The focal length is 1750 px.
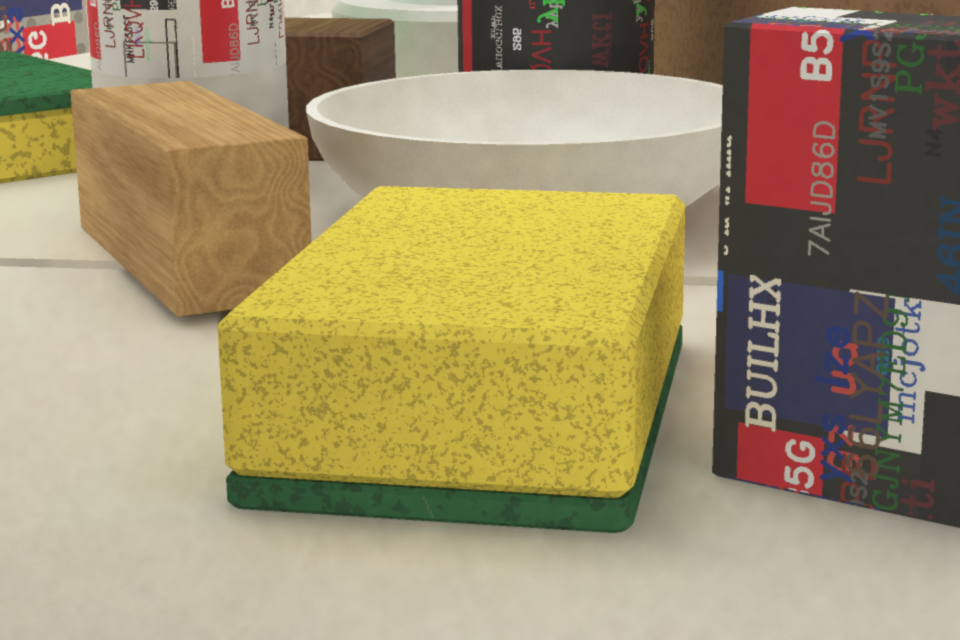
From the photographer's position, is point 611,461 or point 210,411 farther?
point 210,411

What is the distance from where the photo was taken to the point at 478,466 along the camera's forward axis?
0.974ft

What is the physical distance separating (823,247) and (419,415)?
0.244 ft

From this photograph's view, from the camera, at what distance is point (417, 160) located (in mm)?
448

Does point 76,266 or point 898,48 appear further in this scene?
point 76,266

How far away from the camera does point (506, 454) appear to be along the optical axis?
0.295 meters

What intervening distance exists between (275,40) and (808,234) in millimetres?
273

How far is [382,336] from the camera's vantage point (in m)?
0.294

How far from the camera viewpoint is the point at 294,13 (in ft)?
11.386

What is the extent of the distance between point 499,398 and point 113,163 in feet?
0.656

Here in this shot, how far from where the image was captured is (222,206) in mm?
415

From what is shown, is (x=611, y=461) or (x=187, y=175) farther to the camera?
(x=187, y=175)

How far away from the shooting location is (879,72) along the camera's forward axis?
0.285 m

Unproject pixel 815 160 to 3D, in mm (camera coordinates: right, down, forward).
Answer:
(56, -27, 295)

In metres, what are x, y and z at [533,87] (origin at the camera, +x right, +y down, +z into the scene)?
(0.017, -0.074, 0.558)

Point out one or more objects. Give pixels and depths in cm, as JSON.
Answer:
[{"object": "bowl", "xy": [525, 119], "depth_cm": 55.7}]

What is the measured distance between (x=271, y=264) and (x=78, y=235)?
99 mm

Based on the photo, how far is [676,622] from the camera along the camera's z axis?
264 mm
